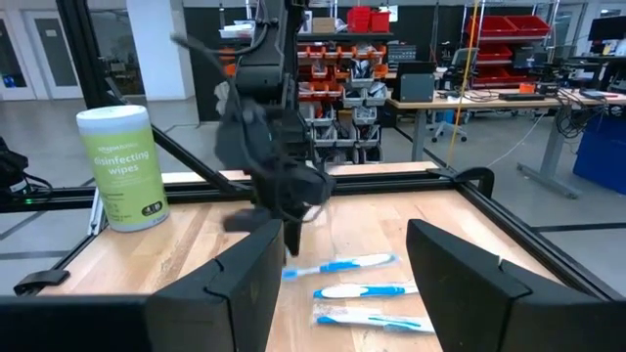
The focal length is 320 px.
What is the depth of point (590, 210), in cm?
221.9
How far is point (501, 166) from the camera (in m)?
3.015
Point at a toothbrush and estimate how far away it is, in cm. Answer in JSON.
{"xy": [375, 259], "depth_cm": 48.0}
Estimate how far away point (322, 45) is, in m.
2.109
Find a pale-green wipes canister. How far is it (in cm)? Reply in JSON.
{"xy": [113, 126], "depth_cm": 49.7}
